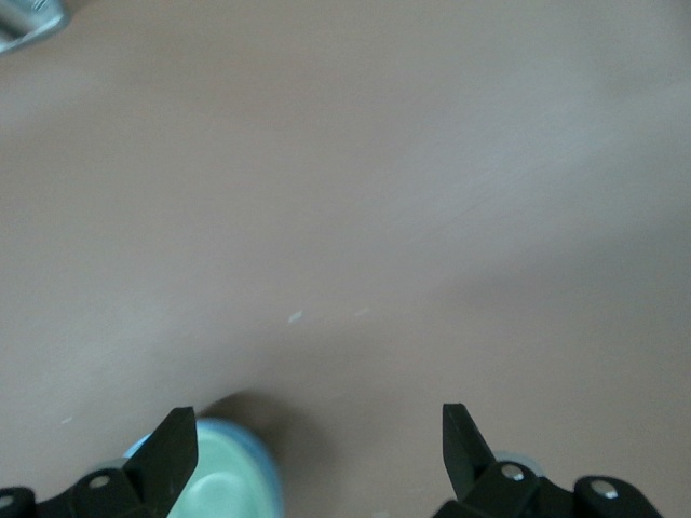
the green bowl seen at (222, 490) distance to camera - 32.8 centimetres
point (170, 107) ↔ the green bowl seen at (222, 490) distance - 32.5 centimetres
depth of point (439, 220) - 34.4 centimetres
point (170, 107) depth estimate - 36.7 centimetres
